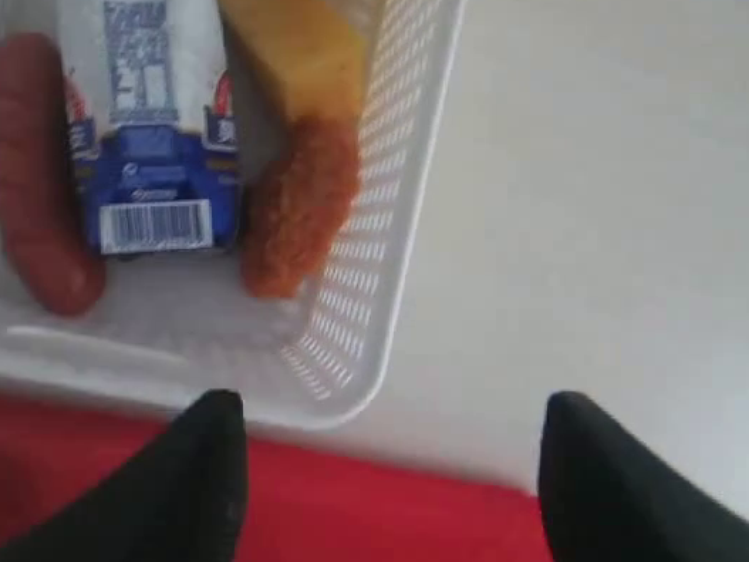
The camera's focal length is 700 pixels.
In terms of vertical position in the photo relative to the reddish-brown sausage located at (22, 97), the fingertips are further down.
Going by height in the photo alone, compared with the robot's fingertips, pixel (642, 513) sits lower.
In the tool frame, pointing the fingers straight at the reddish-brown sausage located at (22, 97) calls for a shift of 11.6 cm left and 4.0 cm up.
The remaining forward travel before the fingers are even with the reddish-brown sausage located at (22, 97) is 12.5 cm.
